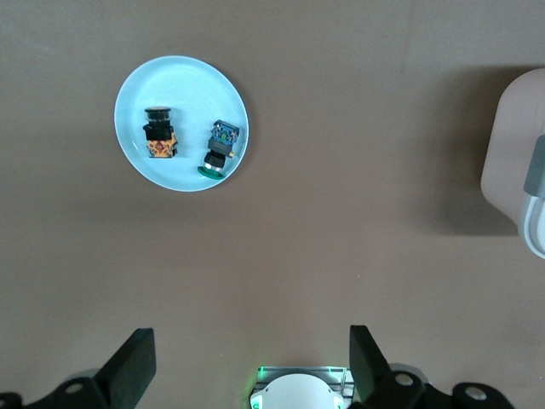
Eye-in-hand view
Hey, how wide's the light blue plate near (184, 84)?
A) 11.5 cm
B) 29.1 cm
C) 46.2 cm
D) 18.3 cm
D
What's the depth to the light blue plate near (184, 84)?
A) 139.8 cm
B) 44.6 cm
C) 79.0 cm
B
